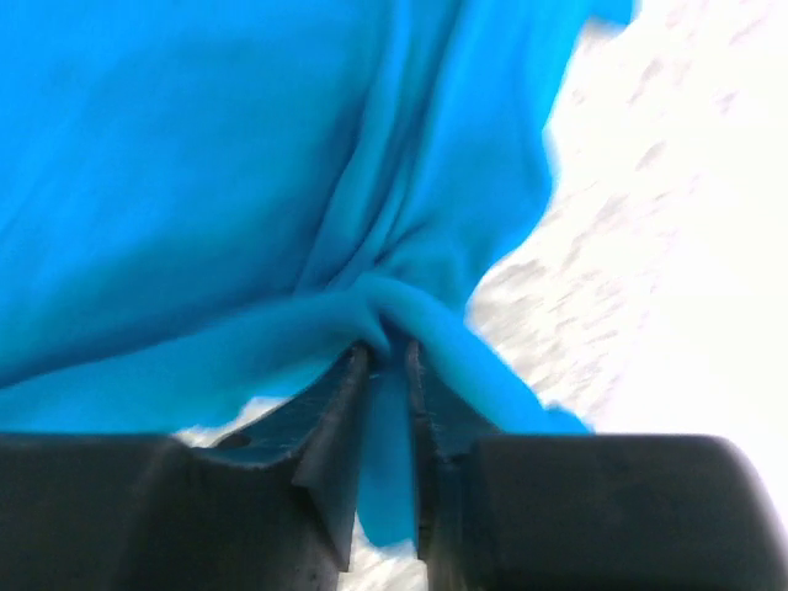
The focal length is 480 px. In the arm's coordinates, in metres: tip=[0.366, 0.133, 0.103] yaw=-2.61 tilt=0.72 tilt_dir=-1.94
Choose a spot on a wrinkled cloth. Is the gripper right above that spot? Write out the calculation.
Wrinkled cloth: at (250, 187)
Spot straight below the gripper: (346, 318)
Error right in the picture: about -0.010 m
Error up in the picture: about 0.035 m
Picture right, in the arm's axes = (cos(yaw), sin(yaw)) = (cos(-2.61), sin(-2.61)) = (-0.862, -0.507)
Picture up, in the arm's axes = (-sin(yaw), cos(yaw)) = (0.507, -0.862)
Move = error right * picture right + error up * picture up = -0.010 * (-0.862, -0.507) + 0.035 * (0.507, -0.862) = (0.026, -0.025) m
Target = tip + move = (0.366, 0.133) + (0.026, -0.025) = (0.392, 0.108) m
Length of the move = sqrt(0.026^2 + (-0.025)^2) = 0.036 m
Lined up (within 0.02 m)? 0.036 >= 0.02, so no
